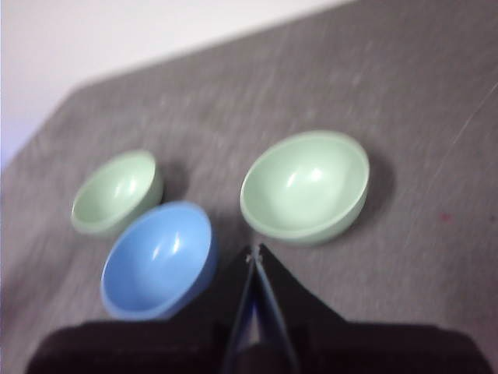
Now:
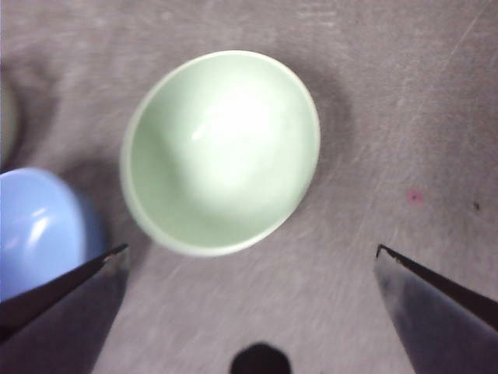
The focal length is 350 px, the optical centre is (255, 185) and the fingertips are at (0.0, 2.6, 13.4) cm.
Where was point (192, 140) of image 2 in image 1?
[282, 192]
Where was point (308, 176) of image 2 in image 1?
[361, 199]
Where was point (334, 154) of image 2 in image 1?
[383, 198]
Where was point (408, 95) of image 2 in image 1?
[431, 160]
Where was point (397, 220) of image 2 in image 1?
[434, 232]
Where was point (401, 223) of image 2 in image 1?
[437, 234]
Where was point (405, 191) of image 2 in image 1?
[438, 214]
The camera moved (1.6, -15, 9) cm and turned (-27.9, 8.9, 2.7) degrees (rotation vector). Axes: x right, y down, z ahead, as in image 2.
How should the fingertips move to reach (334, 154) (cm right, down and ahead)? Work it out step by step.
Same point in image 1: (383, 198)
Lens distortion: small
With the camera's turn undone = (383, 198) rotated by (27.9, -8.9, -2.7) degrees = (330, 14)
Shift in y = 14 − 154 = -140 px
Pixels from centre = 14 − 185 = -171 px
Depth = (focal length × move down − pixels from centre × move ahead) ÷ shift = (350 × (-15) − (-171) × 9) ÷ (-140) = (-5250 − (-1539)) ÷ (-140) = -3711 ÷ (-140) = 26.5 cm
Right of the camera = (x − centre x) × depth ÷ focal length = (334 − 255) × 26.5 ÷ 350 = 6.0 cm
Down from the camera = (y − centre y) × depth ÷ focal length = (154 − 185) × 26.5 ÷ 350 = -2.3 cm
Offset = (right, down, depth) − fingertips = (6.0, -2.3, 26.5) − (0.0, 2.6, 13.4) = (6.0, -4.9, 13.1) cm
Is that point where the fingertips would close? no
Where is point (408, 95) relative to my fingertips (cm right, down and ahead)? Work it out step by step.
Same point in image 1: (431, 160)
Lens distortion: small
With the camera's turn undone = (431, 160) rotated by (27.9, -8.9, -2.7) degrees = (385, -33)
Shift in y = -33 − 95 = -128 px
Pixels from centre = -33 − 185 = -218 px
Depth = (focal length × move down − pixels from centre × move ahead) ÷ shift = (350 × (-15) − (-218) × 9) ÷ (-128) = (-5250 − (-1962)) ÷ (-128) = -3288 ÷ (-128) = 25.7 cm
Right of the camera = (x − centre x) × depth ÷ focal length = (408 − 255) × 25.7 ÷ 350 = 11.2 cm
Down from the camera = (y − centre y) × depth ÷ focal length = (95 − 185) × 25.7 ÷ 350 = -6.6 cm
Offset = (right, down, depth) − fingertips = (11.2, -6.6, 25.7) − (0.0, 2.6, 13.4) = (11.2, -9.2, 12.3) cm
Is that point where the fingertips would close? no
